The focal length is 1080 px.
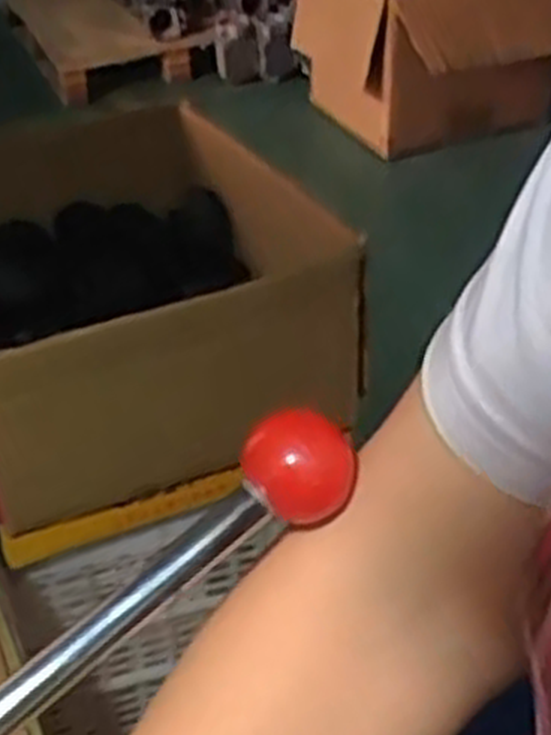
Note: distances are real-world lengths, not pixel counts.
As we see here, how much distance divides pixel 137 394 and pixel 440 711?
2.194 ft

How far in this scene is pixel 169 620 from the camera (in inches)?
47.82

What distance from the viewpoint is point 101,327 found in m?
0.936

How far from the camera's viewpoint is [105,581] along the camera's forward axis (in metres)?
1.165

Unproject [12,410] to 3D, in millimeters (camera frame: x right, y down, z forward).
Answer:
(-228, 37, 917)

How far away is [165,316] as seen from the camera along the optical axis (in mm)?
963

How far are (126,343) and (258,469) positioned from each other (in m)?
0.632

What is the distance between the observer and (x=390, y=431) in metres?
0.346

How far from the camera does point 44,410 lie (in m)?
0.933

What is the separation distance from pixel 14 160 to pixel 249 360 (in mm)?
480

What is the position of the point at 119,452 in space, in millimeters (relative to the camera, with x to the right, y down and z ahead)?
(-147, 80, 1001)

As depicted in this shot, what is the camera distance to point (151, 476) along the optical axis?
3.435 ft

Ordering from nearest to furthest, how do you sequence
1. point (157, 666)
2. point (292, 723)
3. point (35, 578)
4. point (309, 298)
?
point (292, 723) → point (309, 298) → point (35, 578) → point (157, 666)

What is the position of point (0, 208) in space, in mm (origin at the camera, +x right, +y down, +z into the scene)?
(-331, -191, 1286)

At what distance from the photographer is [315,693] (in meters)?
0.330

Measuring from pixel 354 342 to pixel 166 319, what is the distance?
20.2 cm

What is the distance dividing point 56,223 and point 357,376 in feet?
1.477

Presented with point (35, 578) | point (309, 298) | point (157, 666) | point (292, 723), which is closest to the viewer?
point (292, 723)

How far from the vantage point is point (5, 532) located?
1002 millimetres

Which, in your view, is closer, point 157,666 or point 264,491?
point 264,491

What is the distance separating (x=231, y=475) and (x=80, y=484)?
0.172 meters

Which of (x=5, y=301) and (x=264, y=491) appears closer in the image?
(x=264, y=491)

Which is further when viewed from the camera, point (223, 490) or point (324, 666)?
point (223, 490)
